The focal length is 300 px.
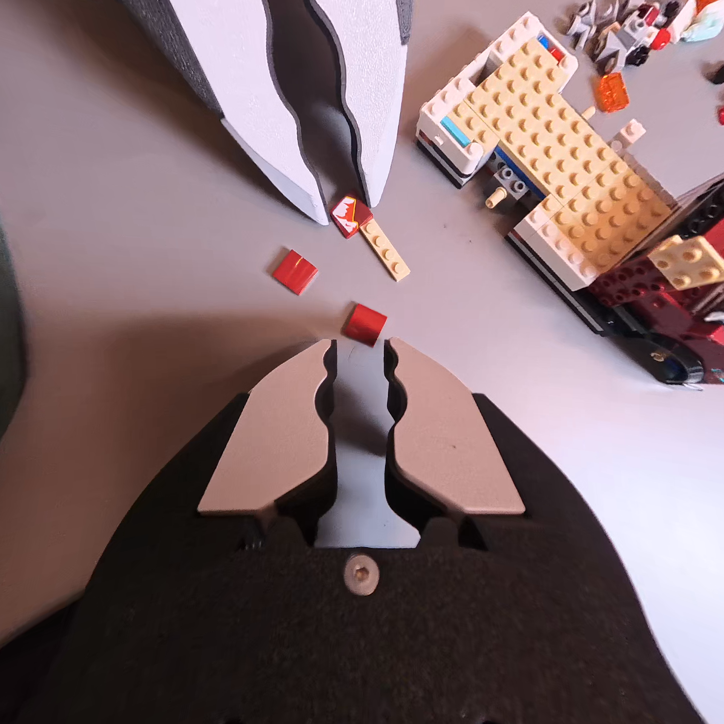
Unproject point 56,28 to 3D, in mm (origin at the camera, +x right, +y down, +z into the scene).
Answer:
(-161, -175, 160)

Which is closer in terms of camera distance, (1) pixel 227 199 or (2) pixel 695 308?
(2) pixel 695 308

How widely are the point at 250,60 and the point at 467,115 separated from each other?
0.090 m

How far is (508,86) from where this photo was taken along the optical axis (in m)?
0.133

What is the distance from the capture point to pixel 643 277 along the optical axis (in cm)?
11.5

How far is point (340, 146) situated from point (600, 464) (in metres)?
0.206

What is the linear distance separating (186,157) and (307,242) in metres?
0.078

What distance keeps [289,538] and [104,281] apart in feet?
0.568

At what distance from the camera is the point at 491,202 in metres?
0.143

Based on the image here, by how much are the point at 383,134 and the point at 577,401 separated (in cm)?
15.1

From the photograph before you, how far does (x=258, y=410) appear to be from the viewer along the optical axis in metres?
0.088

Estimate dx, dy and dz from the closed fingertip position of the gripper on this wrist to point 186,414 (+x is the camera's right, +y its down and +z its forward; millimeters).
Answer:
(-89, 35, 11)

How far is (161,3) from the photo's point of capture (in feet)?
0.297

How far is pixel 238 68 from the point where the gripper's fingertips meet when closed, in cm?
10.8

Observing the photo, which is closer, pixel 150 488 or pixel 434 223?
pixel 150 488

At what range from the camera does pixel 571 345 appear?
15.0 cm

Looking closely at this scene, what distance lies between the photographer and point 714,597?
0.480ft

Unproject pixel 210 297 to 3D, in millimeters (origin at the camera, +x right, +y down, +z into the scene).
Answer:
(-78, -33, 156)

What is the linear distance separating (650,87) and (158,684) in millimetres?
271

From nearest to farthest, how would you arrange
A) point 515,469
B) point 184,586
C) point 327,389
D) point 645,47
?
point 184,586 → point 515,469 → point 327,389 → point 645,47

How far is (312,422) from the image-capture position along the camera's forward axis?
84 mm

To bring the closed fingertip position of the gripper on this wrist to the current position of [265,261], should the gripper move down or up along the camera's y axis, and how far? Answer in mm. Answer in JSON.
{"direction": "up", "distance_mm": 43}

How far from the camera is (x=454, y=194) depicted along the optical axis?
15.3 cm

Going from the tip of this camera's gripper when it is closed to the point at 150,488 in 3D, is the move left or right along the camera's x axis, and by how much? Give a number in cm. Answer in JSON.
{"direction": "left", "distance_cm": 4.6}

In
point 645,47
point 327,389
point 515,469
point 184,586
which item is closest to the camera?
point 184,586

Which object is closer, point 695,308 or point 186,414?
point 695,308

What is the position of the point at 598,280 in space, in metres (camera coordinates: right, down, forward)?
(0.103, -0.035, 0.132)
